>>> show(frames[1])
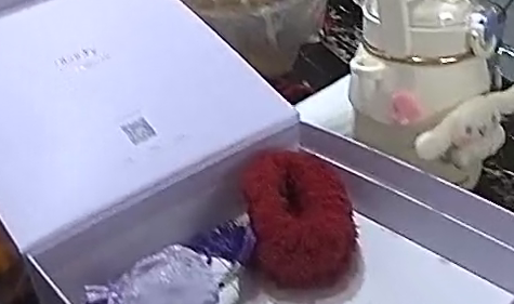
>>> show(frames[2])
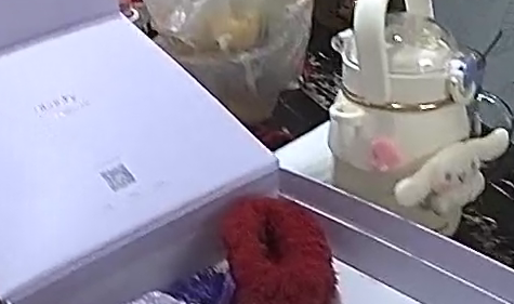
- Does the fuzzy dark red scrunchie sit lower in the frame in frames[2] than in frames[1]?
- Yes.
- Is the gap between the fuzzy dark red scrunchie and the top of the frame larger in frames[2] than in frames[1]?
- Yes.
